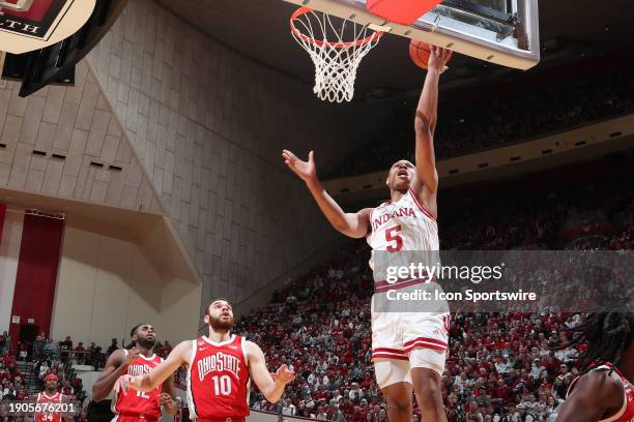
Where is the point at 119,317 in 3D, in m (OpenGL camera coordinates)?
(-6.26, -3.37, -23.86)

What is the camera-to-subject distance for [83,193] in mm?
20328

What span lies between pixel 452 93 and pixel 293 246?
27.2 feet

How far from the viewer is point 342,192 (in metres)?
27.5

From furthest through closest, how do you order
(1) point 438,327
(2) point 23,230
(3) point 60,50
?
(2) point 23,230, (3) point 60,50, (1) point 438,327

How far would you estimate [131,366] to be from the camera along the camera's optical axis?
8.01 m

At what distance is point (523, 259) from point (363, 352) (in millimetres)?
4709

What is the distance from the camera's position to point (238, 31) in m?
23.5

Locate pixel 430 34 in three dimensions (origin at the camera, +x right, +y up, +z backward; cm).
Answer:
(73, 114, -486)

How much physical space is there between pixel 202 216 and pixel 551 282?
35.9 feet

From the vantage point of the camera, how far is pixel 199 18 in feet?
74.9

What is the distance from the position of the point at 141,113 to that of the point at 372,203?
10215mm

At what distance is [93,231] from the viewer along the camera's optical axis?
23.7 meters

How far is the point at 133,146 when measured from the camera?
20.6 metres

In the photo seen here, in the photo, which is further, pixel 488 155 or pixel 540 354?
pixel 488 155

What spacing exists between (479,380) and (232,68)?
14.9 metres

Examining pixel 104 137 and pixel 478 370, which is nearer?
pixel 478 370

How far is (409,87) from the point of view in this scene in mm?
27812

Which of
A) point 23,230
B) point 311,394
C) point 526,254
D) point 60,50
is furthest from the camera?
point 23,230

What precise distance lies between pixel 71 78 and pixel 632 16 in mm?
16612

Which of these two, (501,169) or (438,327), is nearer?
(438,327)

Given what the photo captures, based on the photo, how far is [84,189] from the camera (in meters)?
20.3

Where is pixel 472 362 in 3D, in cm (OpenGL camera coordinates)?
(290, -282, -1397)
